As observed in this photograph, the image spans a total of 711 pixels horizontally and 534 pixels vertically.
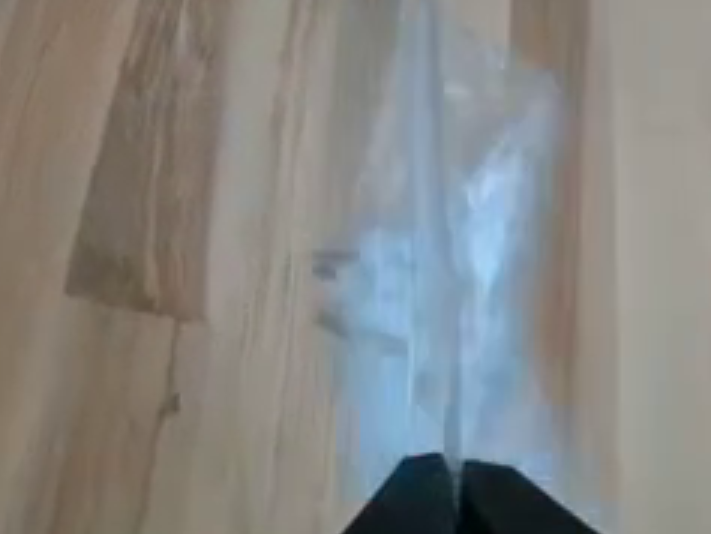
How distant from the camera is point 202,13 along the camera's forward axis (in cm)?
32.7

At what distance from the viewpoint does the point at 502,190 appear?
13.25 inches

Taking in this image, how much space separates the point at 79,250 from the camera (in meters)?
0.276

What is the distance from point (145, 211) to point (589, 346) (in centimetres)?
14.8

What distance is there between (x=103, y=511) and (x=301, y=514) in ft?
0.172

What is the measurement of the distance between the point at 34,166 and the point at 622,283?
194 mm

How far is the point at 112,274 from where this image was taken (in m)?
0.276

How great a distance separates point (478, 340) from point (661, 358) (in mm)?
69

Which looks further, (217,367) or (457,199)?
(457,199)

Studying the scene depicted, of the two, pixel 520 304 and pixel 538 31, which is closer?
pixel 520 304

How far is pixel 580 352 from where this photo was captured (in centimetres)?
31.7

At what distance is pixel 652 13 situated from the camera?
404 millimetres

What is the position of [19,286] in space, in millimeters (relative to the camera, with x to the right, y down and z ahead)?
(-91, 6, 265)

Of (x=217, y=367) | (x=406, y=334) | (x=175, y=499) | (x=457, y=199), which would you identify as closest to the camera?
(x=175, y=499)

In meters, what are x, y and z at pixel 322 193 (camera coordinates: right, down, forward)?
(-0.010, -0.023, 0.311)

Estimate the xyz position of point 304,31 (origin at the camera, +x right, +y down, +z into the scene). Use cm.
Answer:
(-1.7, -8.0, 33.9)

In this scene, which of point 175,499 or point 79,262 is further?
point 79,262

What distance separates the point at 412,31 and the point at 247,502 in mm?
183

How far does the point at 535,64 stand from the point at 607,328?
106 mm

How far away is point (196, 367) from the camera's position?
0.890ft

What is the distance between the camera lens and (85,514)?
0.244 metres

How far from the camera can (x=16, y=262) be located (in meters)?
0.268

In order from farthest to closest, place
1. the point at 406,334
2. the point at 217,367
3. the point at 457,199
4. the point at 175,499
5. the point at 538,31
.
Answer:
the point at 538,31
the point at 457,199
the point at 406,334
the point at 217,367
the point at 175,499
